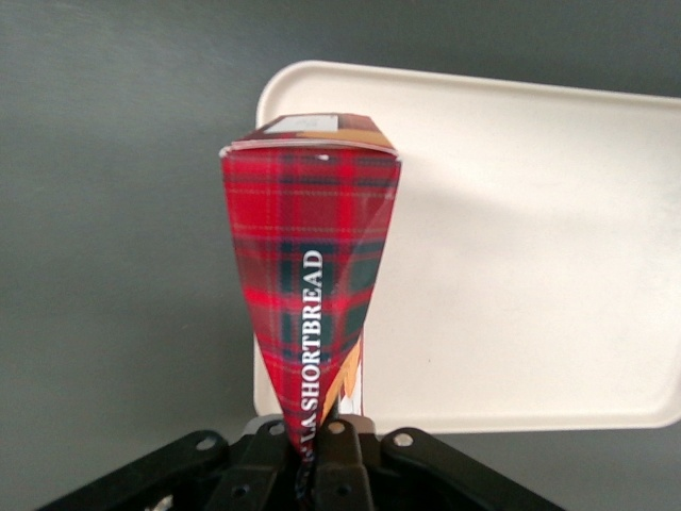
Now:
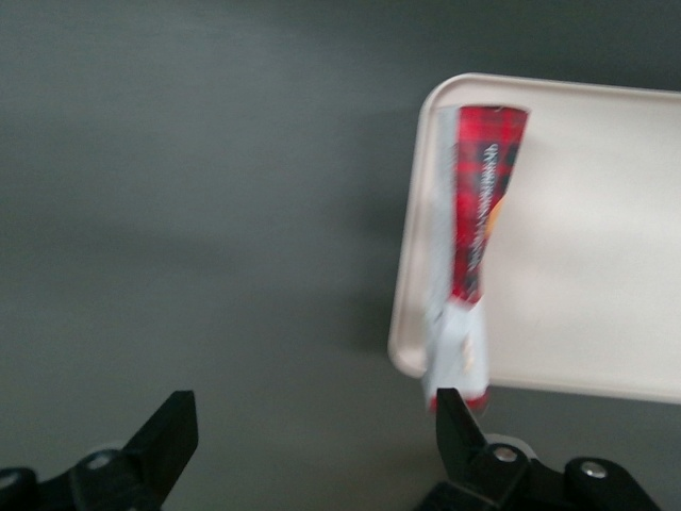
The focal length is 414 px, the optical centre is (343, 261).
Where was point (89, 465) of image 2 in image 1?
on the gripper
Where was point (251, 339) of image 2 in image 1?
[73, 411]
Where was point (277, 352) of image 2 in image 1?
[111, 424]
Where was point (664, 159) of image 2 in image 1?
[549, 164]
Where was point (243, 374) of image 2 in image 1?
[68, 456]
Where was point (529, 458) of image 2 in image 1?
on the gripper
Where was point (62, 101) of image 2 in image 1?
out of view
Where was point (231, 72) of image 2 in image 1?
out of view
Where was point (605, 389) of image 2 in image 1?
[508, 422]
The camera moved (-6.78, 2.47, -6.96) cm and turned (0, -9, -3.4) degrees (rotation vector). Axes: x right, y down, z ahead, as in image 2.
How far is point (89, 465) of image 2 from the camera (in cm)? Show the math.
In image 1: it moves with the camera, so can't triangulate
Estimated depth ≈ 10.1 cm
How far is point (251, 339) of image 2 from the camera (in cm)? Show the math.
In image 1: (73, 411)
Lens distortion: small
With the camera's turn undone = (73, 411) rotated by (0, 9, 3.4) degrees = (150, 385)
Disparity in x = 150 − 251 = -101 px
Pixels from centre = 150 − 343 = -193 px
Depth = (focal length × move right − pixels from centre × move ahead) ÷ disparity = (414 × (-6.78) − (-193) × (-6.96)) ÷ (-101) = (-2806.92 − 1343.28) ÷ (-101) = -4150.2 ÷ (-101) = 41.1 cm
